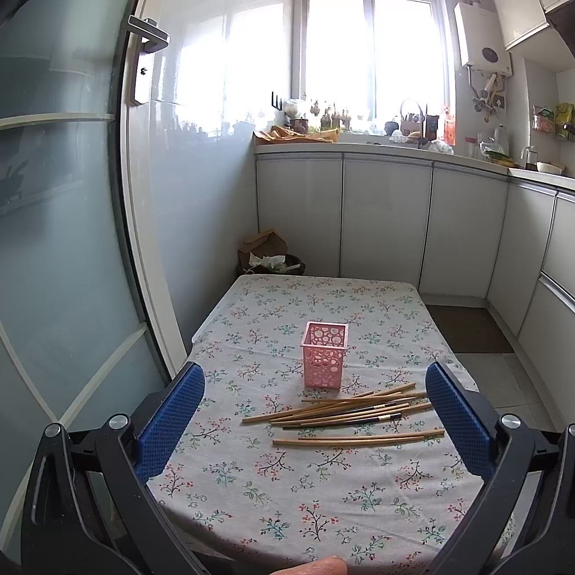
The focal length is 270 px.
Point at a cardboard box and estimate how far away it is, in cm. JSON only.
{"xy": [268, 242], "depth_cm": 109.5}
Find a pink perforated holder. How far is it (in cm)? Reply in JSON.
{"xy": [327, 366], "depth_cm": 41.9}
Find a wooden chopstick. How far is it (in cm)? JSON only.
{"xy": [374, 440], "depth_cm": 34.0}
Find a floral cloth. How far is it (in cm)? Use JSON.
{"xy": [381, 507], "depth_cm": 24.3}
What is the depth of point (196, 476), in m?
0.269
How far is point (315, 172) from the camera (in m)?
1.086
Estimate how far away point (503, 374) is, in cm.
83.7
